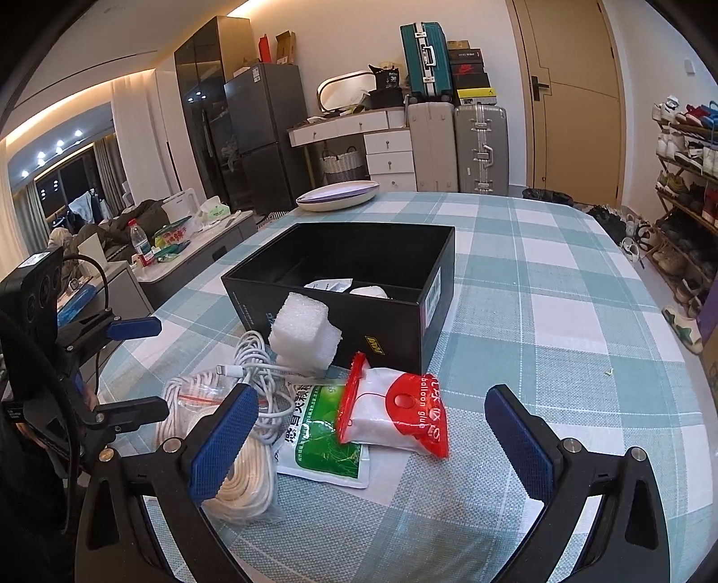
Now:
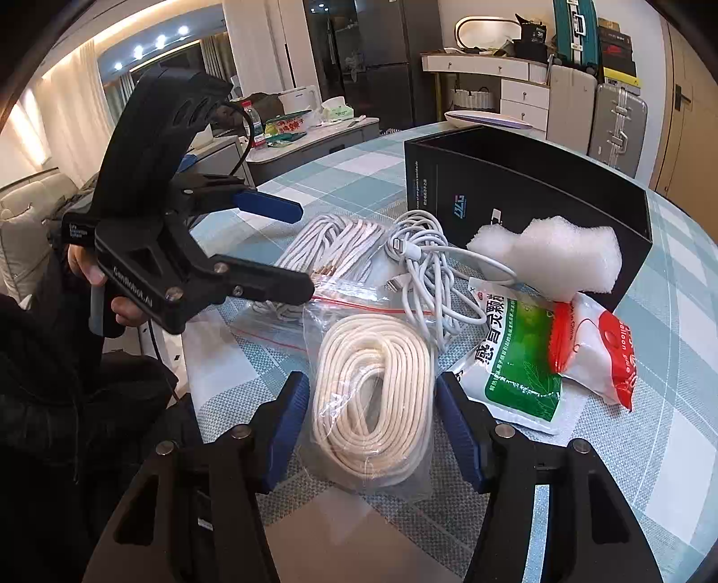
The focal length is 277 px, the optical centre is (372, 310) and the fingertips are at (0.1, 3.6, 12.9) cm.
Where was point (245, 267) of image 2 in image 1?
[115, 409]
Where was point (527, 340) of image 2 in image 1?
[328, 417]
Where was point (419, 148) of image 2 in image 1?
[229, 283]
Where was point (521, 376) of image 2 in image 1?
[322, 447]
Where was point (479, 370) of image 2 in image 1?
[288, 448]
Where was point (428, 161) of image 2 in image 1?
[240, 290]
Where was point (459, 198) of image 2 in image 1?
[269, 315]
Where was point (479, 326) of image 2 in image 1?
[291, 414]
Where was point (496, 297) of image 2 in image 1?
[305, 387]
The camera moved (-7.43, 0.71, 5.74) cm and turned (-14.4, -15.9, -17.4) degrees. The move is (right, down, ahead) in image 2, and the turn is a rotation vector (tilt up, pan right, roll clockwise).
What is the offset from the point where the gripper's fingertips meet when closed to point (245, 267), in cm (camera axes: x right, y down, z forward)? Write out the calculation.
Match in image 1: (115, 409)
Lens distortion: too large to triangulate
Depth by eye ≈ 11.6 cm
Right of the camera ≈ -5.8 cm
Down from the camera ≈ -2.0 cm
From the fingertips = (right, down, depth) - fingertips = (-5.8, -2.0, 11.6) - (0.1, 3.6, 12.9) = (-5.9, -5.6, -1.3) cm
Between the fingers? no
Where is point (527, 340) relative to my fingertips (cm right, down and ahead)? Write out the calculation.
Match in image 1: (328, 417)
Lens distortion: too large to triangulate
Depth by eye ≈ 12.4 cm
Right of the camera ≈ 7.9 cm
Down from the camera ≈ 1.5 cm
From the fingertips = (right, down, depth) - fingertips = (7.9, 1.5, 12.4) - (0.1, 3.6, 12.9) = (7.8, -2.1, -0.5) cm
Between the fingers? no
